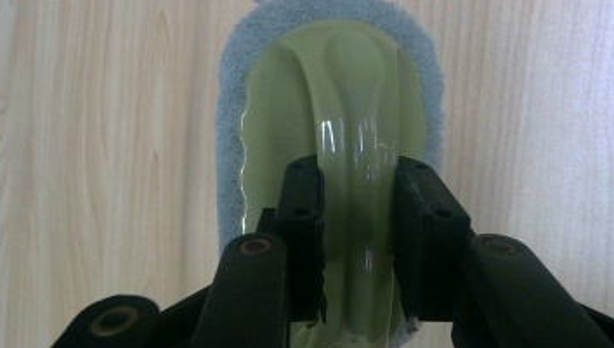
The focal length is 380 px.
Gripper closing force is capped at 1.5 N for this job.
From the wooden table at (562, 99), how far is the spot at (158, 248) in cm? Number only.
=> 27.1
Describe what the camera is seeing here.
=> A black two-finger gripper is around the green plastic handle of a scrubber with a blue-grey sponge base, above a light wood-grain surface.
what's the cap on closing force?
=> The closing force is capped at 1.5 N.
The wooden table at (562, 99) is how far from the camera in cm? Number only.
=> 17.9
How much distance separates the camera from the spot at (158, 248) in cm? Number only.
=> 28.0
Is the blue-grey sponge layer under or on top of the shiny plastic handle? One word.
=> Under
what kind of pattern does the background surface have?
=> Light wood grain
